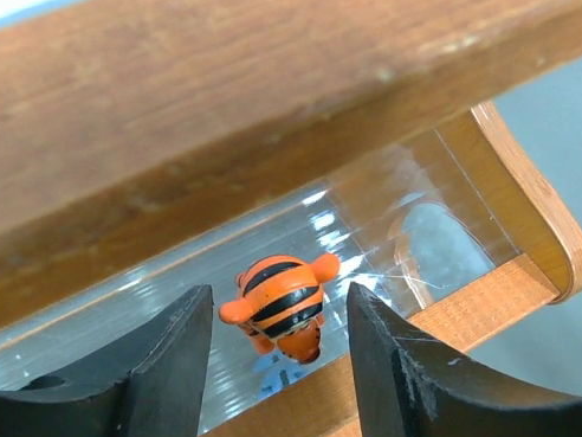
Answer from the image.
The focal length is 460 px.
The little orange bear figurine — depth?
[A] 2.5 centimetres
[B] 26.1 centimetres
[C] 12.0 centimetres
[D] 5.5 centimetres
[C] 12.0 centimetres
